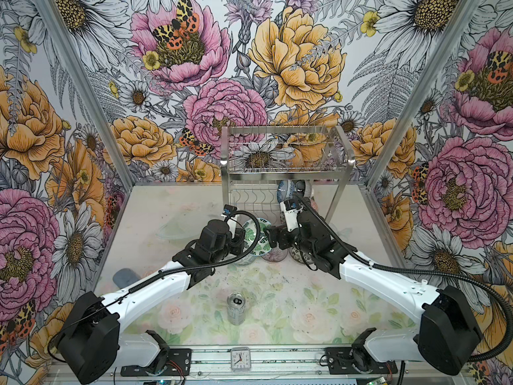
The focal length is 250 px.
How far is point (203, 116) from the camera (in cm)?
100.0
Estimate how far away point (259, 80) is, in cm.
89.9
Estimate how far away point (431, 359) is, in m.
0.455
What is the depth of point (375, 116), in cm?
101.4
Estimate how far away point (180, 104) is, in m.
0.957
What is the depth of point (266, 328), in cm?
81.7
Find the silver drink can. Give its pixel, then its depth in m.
(236, 301), 0.728 m
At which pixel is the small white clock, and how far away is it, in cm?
(240, 357), 74.3 cm
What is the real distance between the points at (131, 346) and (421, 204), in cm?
103.8
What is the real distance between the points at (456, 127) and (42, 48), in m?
1.253
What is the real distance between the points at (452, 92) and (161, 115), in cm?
100.3
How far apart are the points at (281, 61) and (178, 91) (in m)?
0.379
